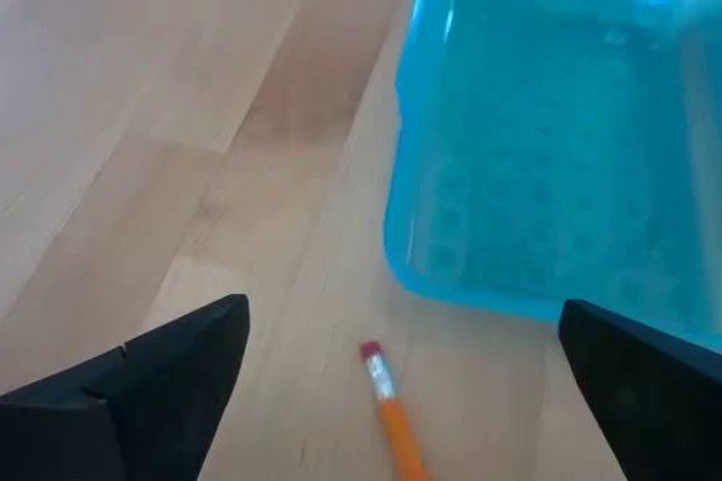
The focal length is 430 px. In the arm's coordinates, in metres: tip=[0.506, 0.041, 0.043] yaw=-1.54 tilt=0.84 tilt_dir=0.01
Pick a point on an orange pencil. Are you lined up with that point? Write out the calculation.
Orange pencil: pixel (393, 416)
Where the gripper would land if lowered straight down: (393, 361)
Error right in the image ≈ -0.001 m
Error up in the image ≈ -0.018 m
Image right, in the arm's axes = (cos(yaw), sin(yaw)) = (cos(-1.54), sin(-1.54)) = (0.031, -1.000)
Image up, in the arm's axes = (-sin(yaw), cos(yaw)) = (1.000, 0.031)
Move = error right * image right + error up * image up = -0.001 * (0.031, -1.000) + (-0.018) * (1.000, 0.031) = (-0.018, 0.000) m
Target = tip + move = (0.506, 0.041) + (-0.018, 0.000) = (0.488, 0.041) m
Distance to move = sqrt((-0.018)^2 + 0.000^2) = 0.018 m
Lined up (within 0.02 m)? 0.018 < 0.02, so yes
